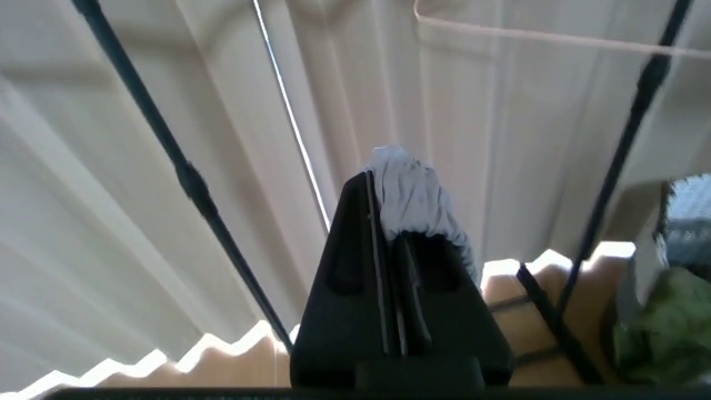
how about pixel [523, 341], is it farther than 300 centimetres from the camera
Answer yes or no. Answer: No.
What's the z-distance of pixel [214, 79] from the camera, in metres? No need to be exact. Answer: Looks like 0.65 metres.
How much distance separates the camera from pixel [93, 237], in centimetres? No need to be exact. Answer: That's 85 centimetres.
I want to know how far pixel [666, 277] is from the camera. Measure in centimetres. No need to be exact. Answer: Depth: 67 centimetres.
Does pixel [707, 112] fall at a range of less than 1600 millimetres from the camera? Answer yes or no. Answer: Yes.
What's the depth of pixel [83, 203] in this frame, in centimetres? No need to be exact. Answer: Maybe 78 centimetres.
